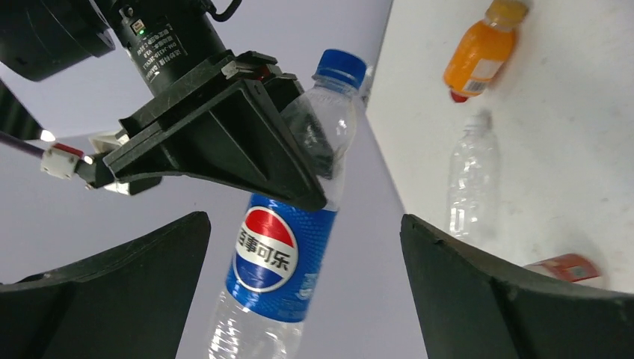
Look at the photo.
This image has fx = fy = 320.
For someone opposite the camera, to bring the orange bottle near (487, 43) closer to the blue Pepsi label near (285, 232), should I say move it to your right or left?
right
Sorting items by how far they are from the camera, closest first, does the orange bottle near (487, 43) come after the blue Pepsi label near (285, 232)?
yes
